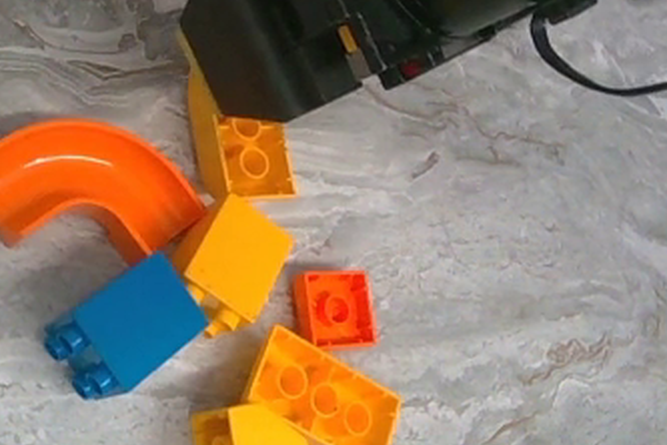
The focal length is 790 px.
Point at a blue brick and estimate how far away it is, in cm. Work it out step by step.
Location: (131, 325)
Edge pixels: (72, 372), (186, 288)
Apparent size = sqrt((186 - 72)**2 + (372 - 288)**2) = 142 px
Physical size ~ 4.8 cm
Depth = focal length * physical size / apparent size = 790 * 4.8 / 142 = 26.7 cm
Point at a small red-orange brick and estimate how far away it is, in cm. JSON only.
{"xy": [333, 305], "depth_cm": 33.1}
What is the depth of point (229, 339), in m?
0.308
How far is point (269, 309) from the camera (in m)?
0.321
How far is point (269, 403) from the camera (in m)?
0.291
